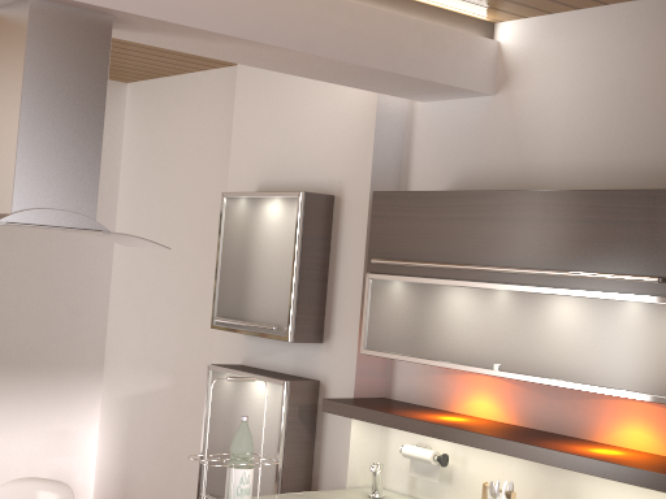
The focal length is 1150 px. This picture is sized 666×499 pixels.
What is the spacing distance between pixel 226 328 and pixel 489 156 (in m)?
1.43

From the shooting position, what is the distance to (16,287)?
20.4 feet

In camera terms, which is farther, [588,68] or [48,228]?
[588,68]

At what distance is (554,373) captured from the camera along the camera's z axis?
3456 millimetres

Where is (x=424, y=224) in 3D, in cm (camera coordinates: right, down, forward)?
(32, -9, 397)

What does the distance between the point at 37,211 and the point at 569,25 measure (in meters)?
1.88

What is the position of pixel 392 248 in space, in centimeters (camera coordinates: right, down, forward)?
(21, 0, 410)

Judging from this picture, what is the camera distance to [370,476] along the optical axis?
4544 millimetres

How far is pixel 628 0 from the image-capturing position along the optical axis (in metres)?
3.71

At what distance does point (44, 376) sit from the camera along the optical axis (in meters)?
6.32

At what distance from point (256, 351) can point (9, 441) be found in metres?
1.89

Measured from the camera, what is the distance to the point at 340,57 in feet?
12.3

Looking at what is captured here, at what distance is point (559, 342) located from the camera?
11.3 feet

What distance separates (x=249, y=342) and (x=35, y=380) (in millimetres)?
1728

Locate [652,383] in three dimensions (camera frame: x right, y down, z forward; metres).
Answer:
(0.89, 0.38, 3.17)

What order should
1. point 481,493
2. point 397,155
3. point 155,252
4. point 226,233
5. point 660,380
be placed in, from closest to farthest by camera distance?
point 660,380 < point 481,493 < point 397,155 < point 226,233 < point 155,252

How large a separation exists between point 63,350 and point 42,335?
0.15 m

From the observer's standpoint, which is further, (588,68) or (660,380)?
(588,68)

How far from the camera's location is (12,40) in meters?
3.29

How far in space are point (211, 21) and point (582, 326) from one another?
143cm

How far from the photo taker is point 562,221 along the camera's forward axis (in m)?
3.47

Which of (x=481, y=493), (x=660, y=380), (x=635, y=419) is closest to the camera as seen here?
(x=660, y=380)

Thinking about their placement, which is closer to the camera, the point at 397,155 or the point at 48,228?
the point at 48,228
